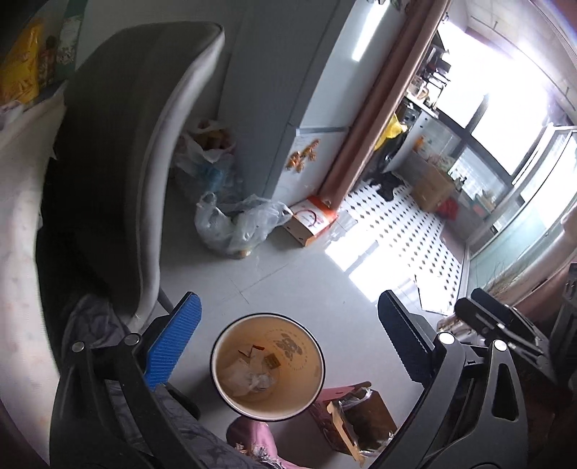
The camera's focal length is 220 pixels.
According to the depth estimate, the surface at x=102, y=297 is 0.268m from the camera.
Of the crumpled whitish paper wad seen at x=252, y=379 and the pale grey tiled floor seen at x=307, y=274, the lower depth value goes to the crumpled whitish paper wad.
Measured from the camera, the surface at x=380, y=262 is 1.319m away.
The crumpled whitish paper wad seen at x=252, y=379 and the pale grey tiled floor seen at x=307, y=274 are 0.630m apart.
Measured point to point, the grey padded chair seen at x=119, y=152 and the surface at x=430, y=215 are 2.632m apart.
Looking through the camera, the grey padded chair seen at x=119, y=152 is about 0.289m away.
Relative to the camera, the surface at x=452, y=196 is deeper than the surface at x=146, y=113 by 1.907m.
